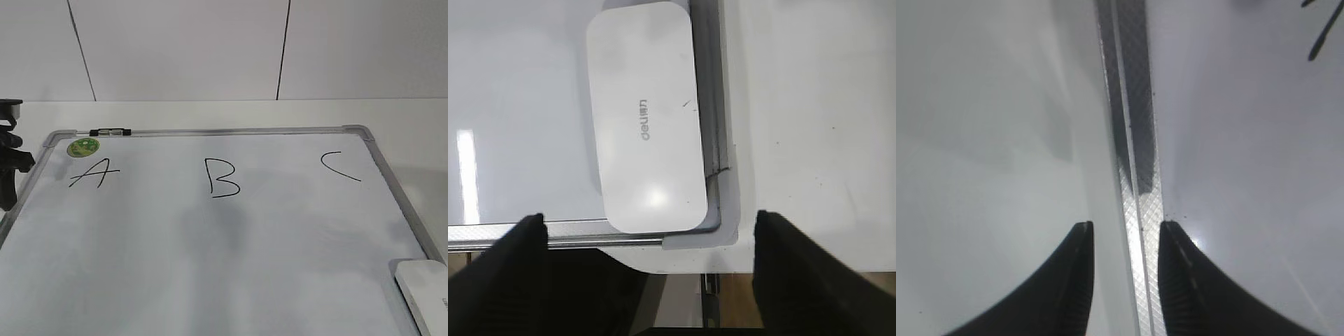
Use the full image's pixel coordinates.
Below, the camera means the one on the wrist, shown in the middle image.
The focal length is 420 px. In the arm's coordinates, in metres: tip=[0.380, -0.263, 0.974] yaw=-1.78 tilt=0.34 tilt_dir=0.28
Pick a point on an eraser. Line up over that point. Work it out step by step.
Eraser: pixel (648, 117)
Where the gripper would land: (677, 171)
Error right in the image ≈ -0.017 m
Error up in the image ≈ 0.030 m
Image right, in the arm's axes = (cos(yaw), sin(yaw)) = (cos(-1.78), sin(-1.78)) = (-0.208, -0.978)
Image up, in the arm's axes = (-sin(yaw), cos(yaw)) = (0.978, -0.208)
Move = error right × image right + error up × image up = -0.017 × (-0.208, -0.978) + 0.030 × (0.978, -0.208) = (0.033, 0.010) m
Target = tip + move = (0.380, -0.263) + (0.033, 0.010) = (0.413, -0.253) m
Distance to move = √(0.033² + 0.010²) = 0.034 m
Lined up before the move (within 0.02 m)? 0.034 ≥ 0.02, so no
